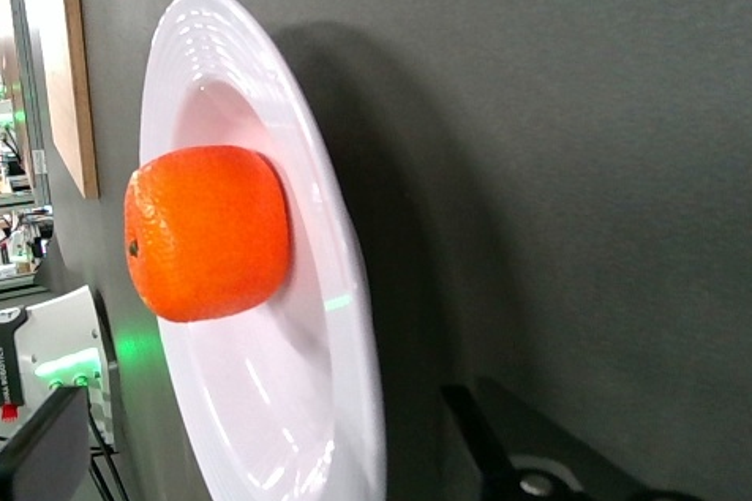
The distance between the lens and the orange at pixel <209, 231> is 21cm.
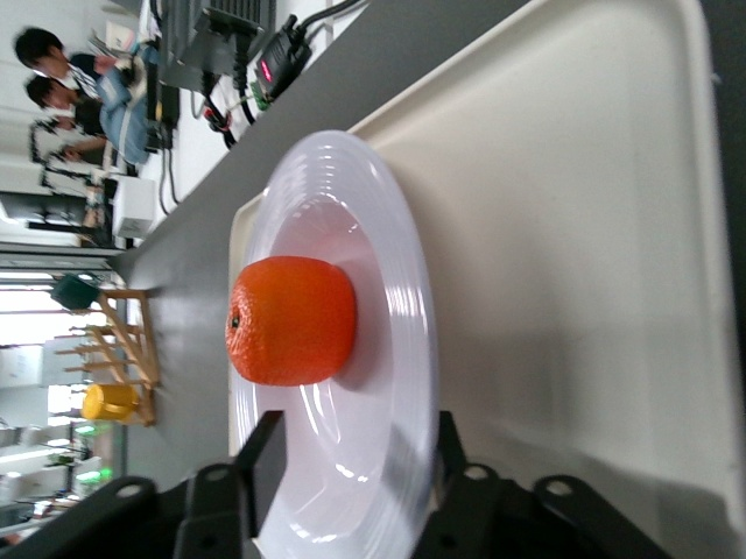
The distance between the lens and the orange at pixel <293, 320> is 21cm.
